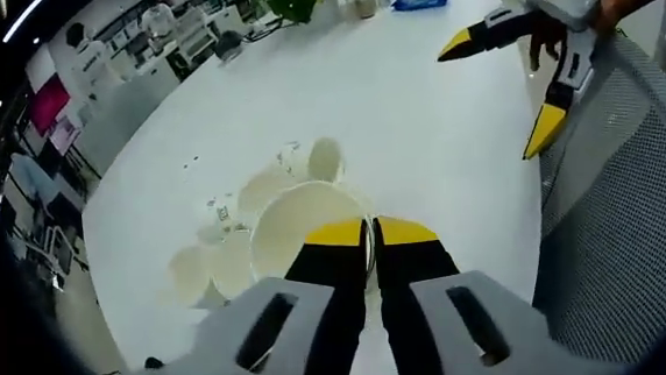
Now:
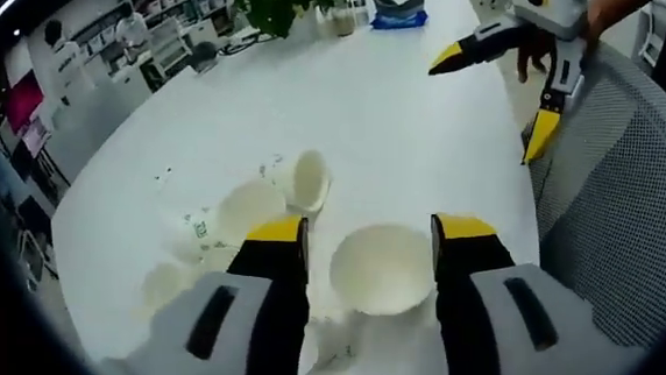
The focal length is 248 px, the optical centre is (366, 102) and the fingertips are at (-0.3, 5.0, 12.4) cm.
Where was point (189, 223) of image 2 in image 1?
[212, 208]
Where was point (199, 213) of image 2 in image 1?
[222, 198]
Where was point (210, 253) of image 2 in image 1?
[231, 234]
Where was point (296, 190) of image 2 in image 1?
[310, 176]
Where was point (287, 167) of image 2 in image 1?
[303, 154]
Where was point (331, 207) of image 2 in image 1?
[344, 192]
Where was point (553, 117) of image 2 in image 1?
[558, 112]
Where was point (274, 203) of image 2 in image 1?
[290, 189]
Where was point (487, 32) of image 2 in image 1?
[497, 18]
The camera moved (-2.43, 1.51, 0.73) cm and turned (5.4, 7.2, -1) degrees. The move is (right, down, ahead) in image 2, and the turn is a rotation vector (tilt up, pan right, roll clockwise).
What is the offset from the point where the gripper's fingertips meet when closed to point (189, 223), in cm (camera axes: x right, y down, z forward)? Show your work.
Same point in image 1: (212, 208)
Lens distortion: too large to triangulate
Depth by eye: about 20.3 cm
Right of the camera: about -20.4 cm
Down from the camera: about 13.8 cm
From the fingertips = (right, down, depth) - fingertips = (-20.4, 13.8, 20.3) - (-0.3, 5.0, 12.4) = (-20.1, 8.8, 7.9) cm
Would the fingertips close on that exact spot? no
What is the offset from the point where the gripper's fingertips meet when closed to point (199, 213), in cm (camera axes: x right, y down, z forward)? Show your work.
Same point in image 1: (222, 198)
Lens distortion: too large to triangulate
Depth by eye: about 21.7 cm
Right of the camera: about -19.4 cm
Down from the camera: about 13.0 cm
From the fingertips = (right, down, depth) - fingertips = (-19.4, 13.0, 21.7) - (-0.3, 5.0, 12.4) = (-19.1, 8.0, 9.3) cm
Would the fingertips close on that exact spot? no
